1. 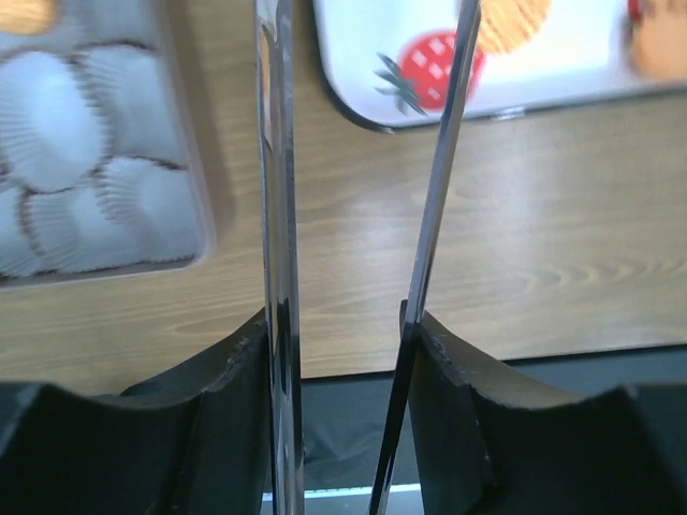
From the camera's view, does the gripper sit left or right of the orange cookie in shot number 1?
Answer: Left
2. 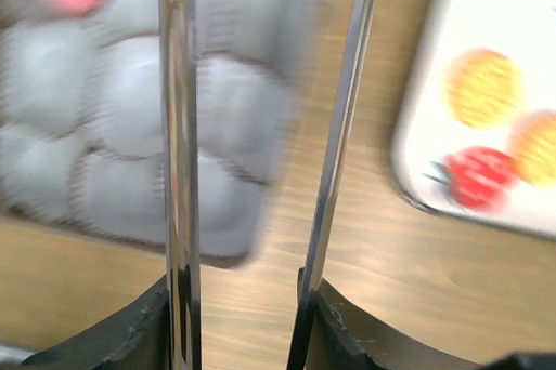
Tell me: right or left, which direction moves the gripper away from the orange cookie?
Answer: Left
